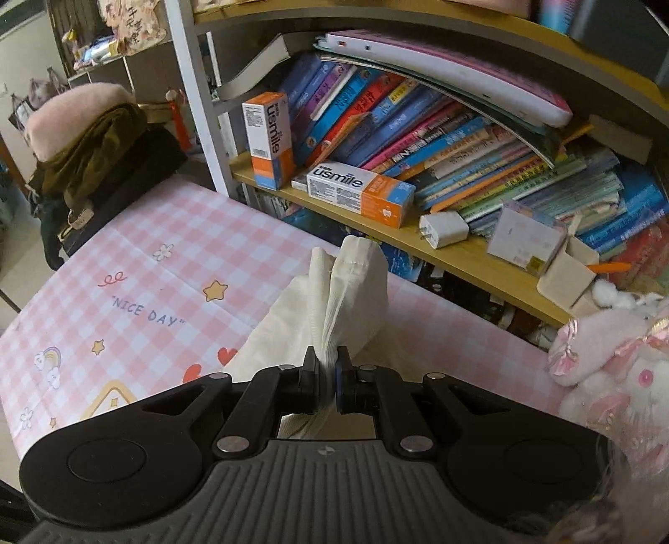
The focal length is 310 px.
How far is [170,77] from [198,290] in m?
0.56

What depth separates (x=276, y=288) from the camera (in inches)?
15.58

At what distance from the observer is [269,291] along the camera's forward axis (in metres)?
0.39

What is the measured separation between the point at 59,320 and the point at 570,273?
725 millimetres

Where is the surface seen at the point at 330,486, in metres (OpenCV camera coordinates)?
(0.001, 0.035, 0.044)

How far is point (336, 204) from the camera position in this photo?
0.43 meters

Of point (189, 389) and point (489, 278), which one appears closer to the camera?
point (189, 389)

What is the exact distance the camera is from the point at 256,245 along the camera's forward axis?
1.473 feet

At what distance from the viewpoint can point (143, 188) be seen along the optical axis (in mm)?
570

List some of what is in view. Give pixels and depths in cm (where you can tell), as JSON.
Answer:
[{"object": "cream garment", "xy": [346, 293], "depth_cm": 14.3}, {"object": "wooden bookshelf", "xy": [460, 250], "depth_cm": 37.1}, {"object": "pink plush toy", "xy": [618, 368]}, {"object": "white charger", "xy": [443, 229], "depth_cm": 36.0}]

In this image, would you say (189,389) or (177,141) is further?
(177,141)

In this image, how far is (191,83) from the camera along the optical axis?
0.38 m

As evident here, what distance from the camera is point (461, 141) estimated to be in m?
0.31

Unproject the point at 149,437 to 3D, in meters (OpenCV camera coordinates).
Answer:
(-0.036, 0.033, 0.051)

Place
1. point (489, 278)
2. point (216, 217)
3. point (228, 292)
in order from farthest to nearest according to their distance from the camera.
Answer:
1. point (216, 217)
2. point (228, 292)
3. point (489, 278)

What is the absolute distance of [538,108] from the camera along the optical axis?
0.527 ft

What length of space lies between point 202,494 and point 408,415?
0.05m

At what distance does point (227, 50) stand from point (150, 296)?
0.40 meters
